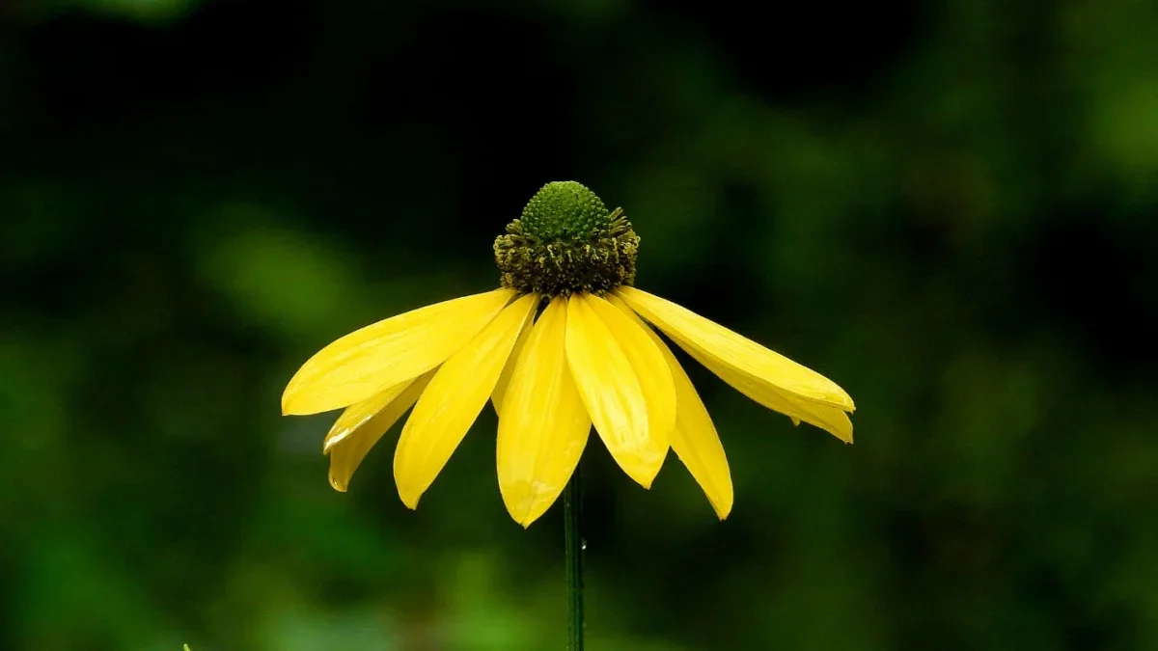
Width of the flower disk florets at [566, 245] please.
About 2.2 cm across.
Where along the depth axis is the yellow petal at [734, 351], counting from the camera?
It's roughly 26.8 cm from the lens.
What is the real-world size of the yellow petal at [734, 351] at its longest?
Around 3.6 cm, longest side.
dist the rudbeckia flower at [550, 367] to the flower disk florets at [566, 245]?
It comes to 3.2 cm.
